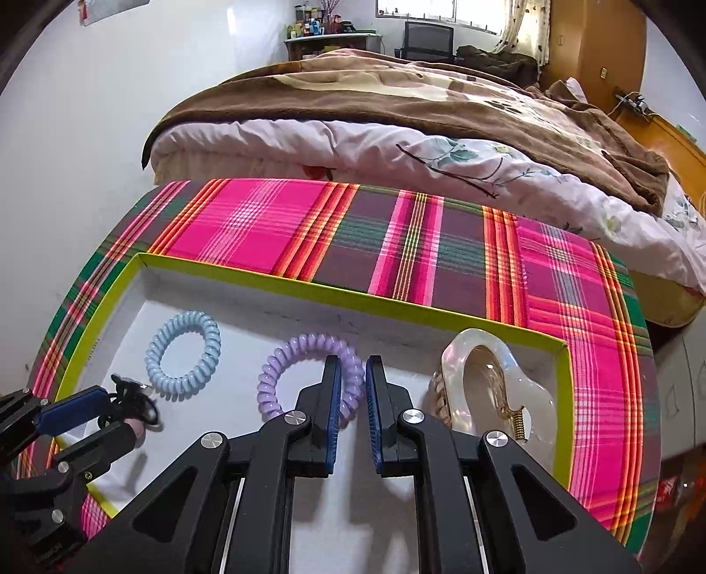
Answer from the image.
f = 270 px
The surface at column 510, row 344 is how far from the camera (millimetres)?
116 mm
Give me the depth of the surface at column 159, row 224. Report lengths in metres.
0.224 m
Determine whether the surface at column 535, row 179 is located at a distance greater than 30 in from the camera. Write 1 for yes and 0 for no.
0
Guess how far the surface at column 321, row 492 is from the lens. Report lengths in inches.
3.9 in
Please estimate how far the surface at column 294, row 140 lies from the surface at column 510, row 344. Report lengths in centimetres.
50.4 cm
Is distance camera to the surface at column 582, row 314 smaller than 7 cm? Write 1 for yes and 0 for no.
0
